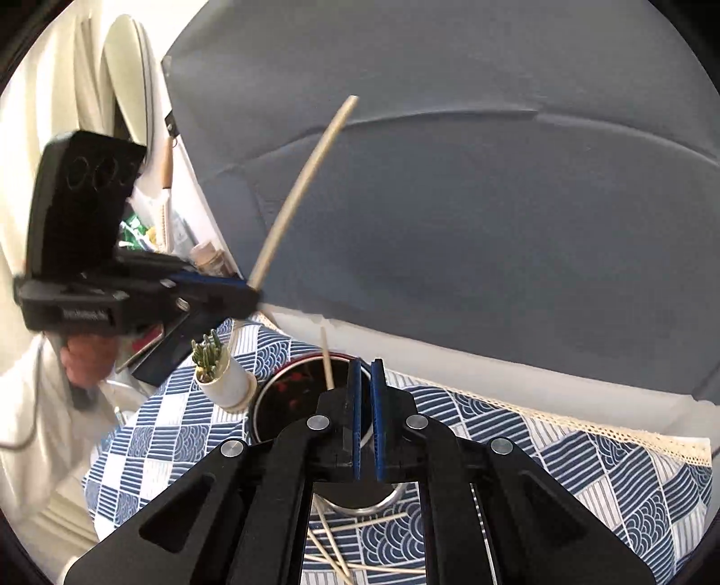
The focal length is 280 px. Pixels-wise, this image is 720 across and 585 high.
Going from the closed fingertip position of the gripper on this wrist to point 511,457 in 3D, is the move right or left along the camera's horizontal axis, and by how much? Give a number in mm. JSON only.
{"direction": "right", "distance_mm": 41}

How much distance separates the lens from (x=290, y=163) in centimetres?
32.0

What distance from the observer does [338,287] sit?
429mm

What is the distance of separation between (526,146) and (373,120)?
14.5cm

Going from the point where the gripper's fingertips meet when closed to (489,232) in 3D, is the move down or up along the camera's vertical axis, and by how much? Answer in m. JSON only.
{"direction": "up", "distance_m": 0.101}

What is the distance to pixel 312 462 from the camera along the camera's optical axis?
0.236 feet

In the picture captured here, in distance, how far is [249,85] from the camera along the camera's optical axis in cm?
26.3

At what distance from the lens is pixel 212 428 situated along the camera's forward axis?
36.3 cm

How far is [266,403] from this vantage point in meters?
0.21

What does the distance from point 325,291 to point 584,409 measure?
44.7 cm

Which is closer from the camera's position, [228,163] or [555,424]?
[555,424]

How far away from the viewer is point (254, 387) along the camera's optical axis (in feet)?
1.34

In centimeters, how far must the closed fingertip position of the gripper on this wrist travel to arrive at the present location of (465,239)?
19.8

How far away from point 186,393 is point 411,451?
1.701 ft

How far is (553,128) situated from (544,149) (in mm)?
21

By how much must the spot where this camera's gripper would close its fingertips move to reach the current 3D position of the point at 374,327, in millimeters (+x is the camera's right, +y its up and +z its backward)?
(23, -9, -319)

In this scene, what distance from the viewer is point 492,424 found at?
0.28 metres

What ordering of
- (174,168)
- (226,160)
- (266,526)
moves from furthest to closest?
(174,168) → (226,160) → (266,526)

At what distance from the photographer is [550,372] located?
11.90 inches

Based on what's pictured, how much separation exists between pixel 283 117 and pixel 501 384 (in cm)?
46.3

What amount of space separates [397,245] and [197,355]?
318 millimetres

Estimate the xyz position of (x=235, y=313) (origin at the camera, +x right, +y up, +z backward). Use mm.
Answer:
(-66, -8, -136)

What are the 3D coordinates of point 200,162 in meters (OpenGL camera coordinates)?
(-0.308, 0.263, -0.423)

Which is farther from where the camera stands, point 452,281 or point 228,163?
point 228,163

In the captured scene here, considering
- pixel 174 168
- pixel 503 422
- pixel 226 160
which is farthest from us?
pixel 174 168

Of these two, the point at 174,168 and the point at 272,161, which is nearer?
the point at 272,161

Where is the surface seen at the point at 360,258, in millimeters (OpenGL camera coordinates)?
(1, 54, -365)
